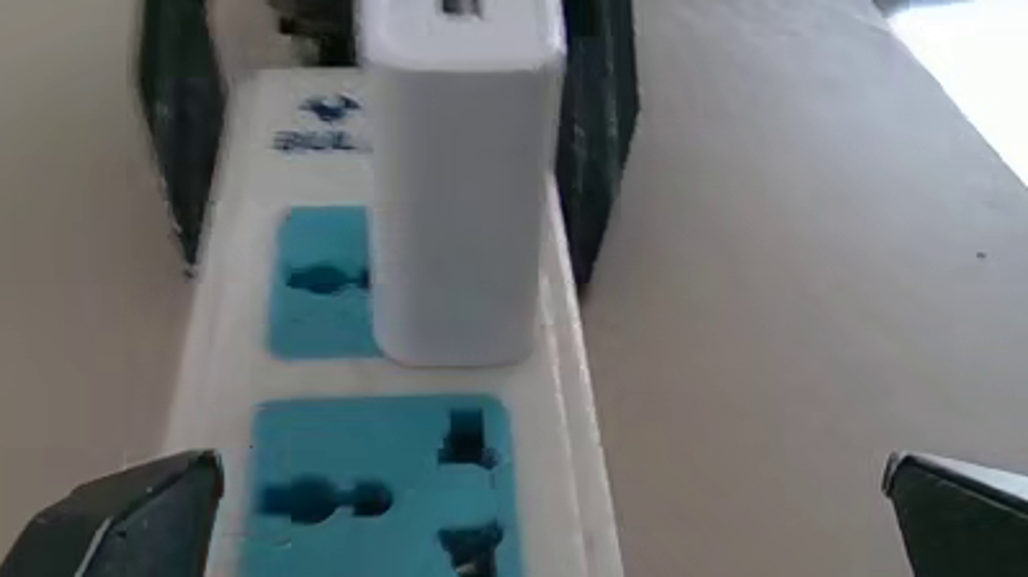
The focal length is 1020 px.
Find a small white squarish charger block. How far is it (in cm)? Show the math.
Pixel: (459, 6)
Opposite edges: (377, 144), (552, 144)
Size in pixels = 552 - 377 = 175 px
Physical size ≈ 2.0 cm
Depth = focal length × physical size / size in pixels = 1020 × 2.0 / 175 = 11.7 cm
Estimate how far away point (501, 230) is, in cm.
12.5
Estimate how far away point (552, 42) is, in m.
0.115
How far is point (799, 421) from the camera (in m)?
0.182
